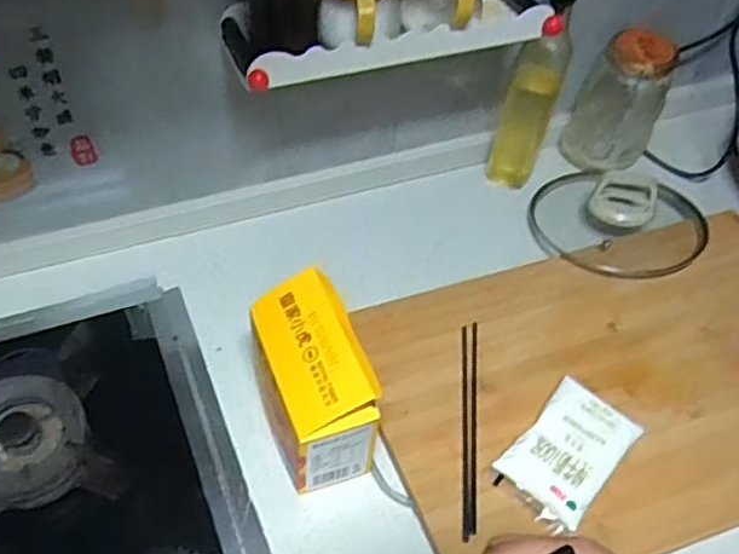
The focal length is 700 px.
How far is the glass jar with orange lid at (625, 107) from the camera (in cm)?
90.0
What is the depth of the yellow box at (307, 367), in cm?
66.1
